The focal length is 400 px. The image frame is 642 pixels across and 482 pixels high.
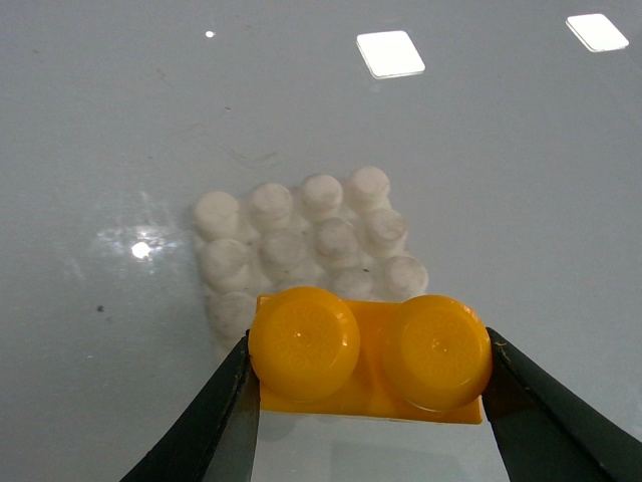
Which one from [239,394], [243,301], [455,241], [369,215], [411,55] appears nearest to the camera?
[239,394]

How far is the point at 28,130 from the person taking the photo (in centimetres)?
26.9

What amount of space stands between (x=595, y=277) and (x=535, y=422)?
0.815 ft

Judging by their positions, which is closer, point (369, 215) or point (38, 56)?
point (369, 215)

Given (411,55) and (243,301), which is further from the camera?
(411,55)

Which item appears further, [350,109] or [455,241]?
[350,109]

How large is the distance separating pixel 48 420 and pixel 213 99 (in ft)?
0.75

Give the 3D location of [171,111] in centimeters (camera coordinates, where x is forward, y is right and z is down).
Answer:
(29.1, -10.9, -9.8)

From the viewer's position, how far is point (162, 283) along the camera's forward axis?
23.3 cm

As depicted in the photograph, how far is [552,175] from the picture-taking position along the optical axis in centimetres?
31.1

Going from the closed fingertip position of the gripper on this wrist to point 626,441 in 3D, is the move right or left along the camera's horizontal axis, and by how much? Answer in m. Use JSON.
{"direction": "right", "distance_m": 0.041}

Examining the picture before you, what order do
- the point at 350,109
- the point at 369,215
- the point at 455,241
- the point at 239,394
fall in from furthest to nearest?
the point at 350,109, the point at 455,241, the point at 369,215, the point at 239,394

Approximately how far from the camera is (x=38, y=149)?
0.26m

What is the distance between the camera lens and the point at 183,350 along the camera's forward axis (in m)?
0.22

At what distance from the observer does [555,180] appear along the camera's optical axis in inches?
12.14

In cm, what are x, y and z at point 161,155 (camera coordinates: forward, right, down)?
(27.3, -10.9, -6.3)

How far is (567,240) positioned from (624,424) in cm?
12.0

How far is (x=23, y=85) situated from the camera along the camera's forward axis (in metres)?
0.28

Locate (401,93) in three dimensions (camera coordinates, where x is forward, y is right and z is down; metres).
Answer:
(0.329, 0.067, -0.126)

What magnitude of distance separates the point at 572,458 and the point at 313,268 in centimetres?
16.9

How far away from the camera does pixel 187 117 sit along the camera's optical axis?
290mm

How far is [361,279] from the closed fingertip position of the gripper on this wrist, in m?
0.12

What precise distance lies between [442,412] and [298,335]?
38 millimetres

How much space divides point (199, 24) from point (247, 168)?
0.514ft

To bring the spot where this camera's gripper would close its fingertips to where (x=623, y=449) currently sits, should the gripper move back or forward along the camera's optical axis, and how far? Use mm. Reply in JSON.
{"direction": "back", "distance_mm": 38}

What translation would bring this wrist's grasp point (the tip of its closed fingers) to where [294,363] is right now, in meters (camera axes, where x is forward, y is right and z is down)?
(-0.014, -0.015, 0.004)

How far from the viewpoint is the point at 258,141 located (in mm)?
289
